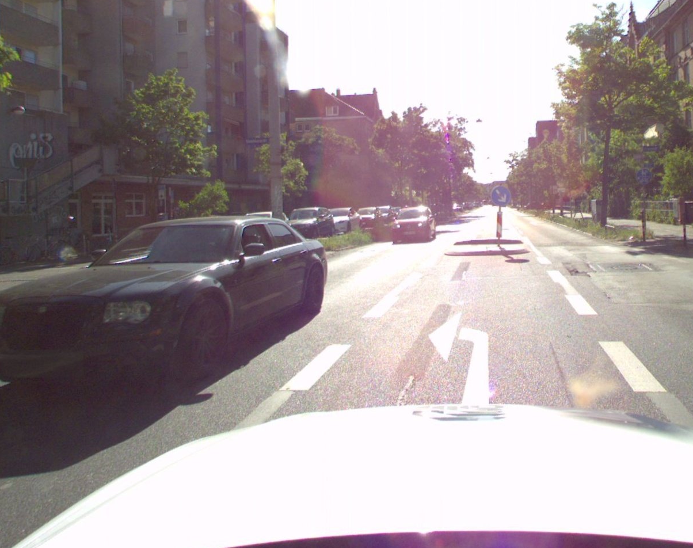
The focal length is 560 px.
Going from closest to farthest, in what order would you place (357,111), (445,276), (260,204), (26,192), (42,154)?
(445,276), (26,192), (42,154), (260,204), (357,111)

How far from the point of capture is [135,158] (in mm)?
31927

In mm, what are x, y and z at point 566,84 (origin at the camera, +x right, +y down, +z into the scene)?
(10473, -8759, 24266)

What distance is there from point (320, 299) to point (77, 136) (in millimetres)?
40332

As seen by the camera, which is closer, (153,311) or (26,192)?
(153,311)

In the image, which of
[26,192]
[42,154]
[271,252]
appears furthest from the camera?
[42,154]

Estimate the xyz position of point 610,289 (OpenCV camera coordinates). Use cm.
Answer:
(437, 29, 867)

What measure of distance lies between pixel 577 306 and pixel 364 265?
294 inches

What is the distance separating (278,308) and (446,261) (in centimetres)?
772

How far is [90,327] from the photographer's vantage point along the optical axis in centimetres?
555

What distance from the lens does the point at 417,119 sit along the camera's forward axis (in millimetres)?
36679

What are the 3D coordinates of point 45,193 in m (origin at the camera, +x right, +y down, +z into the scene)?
(-12.04, -3.47, 25.57)

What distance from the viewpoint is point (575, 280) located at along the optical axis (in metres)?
9.55

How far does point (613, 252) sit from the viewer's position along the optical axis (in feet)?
47.9

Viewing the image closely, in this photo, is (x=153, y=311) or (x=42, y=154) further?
(x=42, y=154)

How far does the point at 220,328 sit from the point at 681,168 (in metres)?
31.4

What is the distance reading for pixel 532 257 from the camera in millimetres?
13767

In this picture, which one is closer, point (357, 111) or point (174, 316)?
point (174, 316)

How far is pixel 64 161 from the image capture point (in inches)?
1080

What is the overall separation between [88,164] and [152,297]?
941 inches

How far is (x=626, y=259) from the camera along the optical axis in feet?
40.3

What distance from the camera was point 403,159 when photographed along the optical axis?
36.6 meters

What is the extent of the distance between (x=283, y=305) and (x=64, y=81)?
1724 inches
